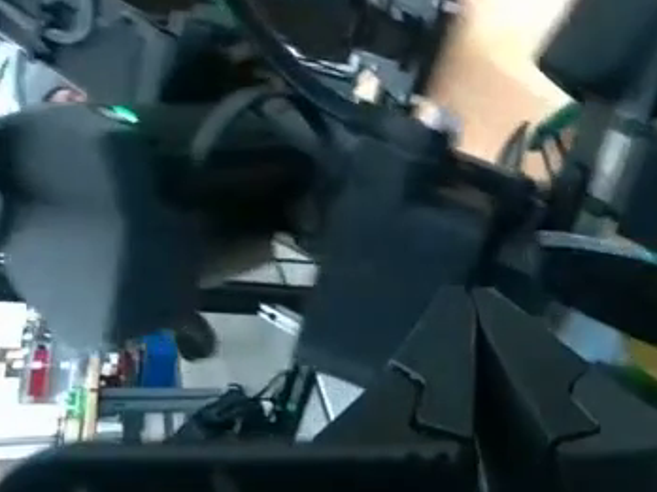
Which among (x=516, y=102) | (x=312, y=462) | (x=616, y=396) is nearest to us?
(x=312, y=462)

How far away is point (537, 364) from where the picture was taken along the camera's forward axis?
0.07 metres

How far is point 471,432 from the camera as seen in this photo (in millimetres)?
62

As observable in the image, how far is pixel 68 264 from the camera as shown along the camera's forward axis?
6.56 inches

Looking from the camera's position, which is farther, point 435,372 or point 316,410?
point 316,410

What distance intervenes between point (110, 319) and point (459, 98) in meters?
0.51

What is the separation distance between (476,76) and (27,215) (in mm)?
486

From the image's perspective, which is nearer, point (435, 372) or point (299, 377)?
point (435, 372)

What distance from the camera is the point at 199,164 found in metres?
0.17

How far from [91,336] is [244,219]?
5.0 centimetres

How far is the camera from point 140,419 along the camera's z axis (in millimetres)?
4333

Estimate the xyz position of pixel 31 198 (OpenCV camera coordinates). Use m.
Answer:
(-0.077, -0.013, 0.171)

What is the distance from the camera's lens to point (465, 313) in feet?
0.29

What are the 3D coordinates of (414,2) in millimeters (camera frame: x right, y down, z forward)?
(94, -265, 646)

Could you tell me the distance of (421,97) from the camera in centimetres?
67.9

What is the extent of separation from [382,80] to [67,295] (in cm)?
59.5

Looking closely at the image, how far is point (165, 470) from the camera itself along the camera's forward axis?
0.04 metres

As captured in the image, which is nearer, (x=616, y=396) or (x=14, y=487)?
(x=14, y=487)

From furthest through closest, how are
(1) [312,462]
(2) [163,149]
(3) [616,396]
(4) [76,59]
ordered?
1. (4) [76,59]
2. (2) [163,149]
3. (3) [616,396]
4. (1) [312,462]

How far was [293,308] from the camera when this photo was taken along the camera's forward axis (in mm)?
816

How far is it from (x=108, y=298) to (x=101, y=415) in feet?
14.63

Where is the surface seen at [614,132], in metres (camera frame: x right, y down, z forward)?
(0.079, -0.031, 0.158)
